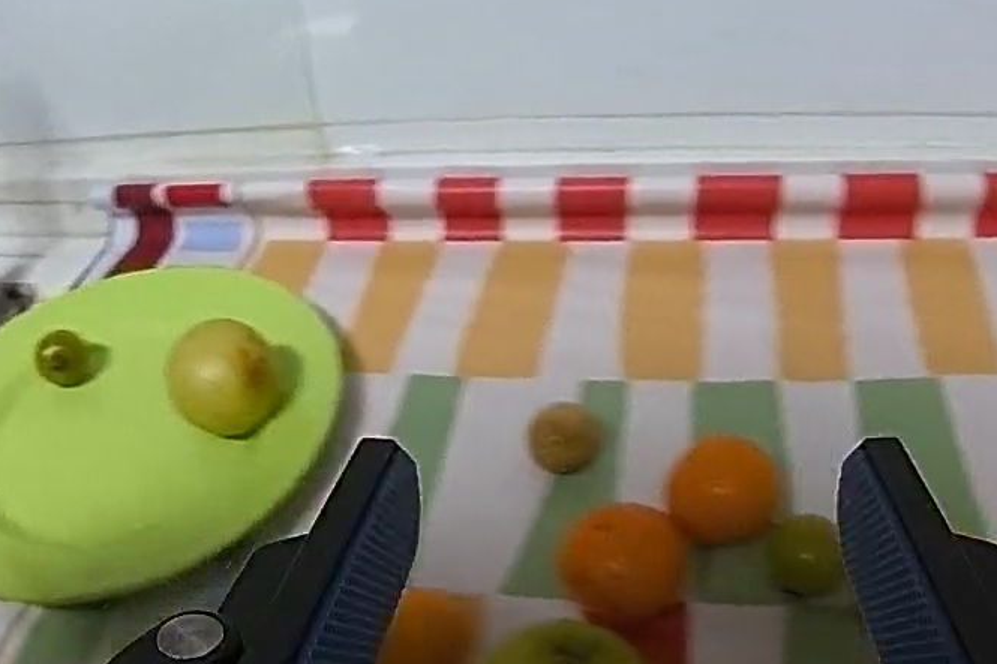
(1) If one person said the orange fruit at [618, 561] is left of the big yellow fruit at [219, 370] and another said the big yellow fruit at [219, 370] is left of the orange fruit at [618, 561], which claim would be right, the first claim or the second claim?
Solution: the second claim
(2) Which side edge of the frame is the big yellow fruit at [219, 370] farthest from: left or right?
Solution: right
